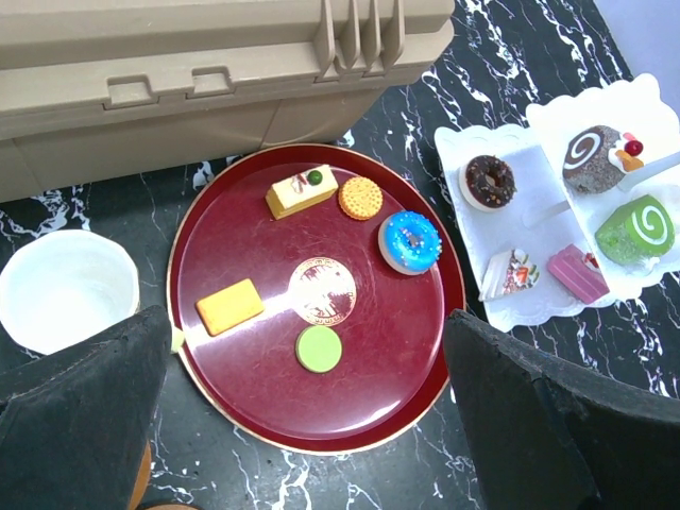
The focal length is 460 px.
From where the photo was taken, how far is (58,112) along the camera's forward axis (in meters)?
0.246

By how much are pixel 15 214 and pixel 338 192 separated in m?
0.304

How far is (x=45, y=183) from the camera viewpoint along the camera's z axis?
0.367 meters

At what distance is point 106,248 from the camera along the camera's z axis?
0.970 feet

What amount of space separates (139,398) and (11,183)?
317 mm

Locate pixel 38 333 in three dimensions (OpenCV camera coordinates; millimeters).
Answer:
(-184, 48, 268)

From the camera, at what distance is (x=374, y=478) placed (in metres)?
0.435

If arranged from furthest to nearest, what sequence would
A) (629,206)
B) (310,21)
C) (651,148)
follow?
1. (651,148)
2. (629,206)
3. (310,21)

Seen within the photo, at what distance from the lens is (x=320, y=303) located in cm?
45.6

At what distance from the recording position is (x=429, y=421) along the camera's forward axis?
47.1cm

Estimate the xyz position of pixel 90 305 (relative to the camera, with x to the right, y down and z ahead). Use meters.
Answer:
(-0.160, 0.032, 0.284)

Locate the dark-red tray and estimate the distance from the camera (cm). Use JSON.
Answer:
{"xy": [243, 394], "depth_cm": 40.7}

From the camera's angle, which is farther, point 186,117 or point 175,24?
point 186,117

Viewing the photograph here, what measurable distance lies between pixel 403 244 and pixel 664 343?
0.410m

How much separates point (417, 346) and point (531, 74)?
44.2 cm

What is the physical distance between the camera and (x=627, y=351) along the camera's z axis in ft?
1.953

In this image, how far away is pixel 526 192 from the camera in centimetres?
58.5

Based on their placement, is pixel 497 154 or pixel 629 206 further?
pixel 497 154
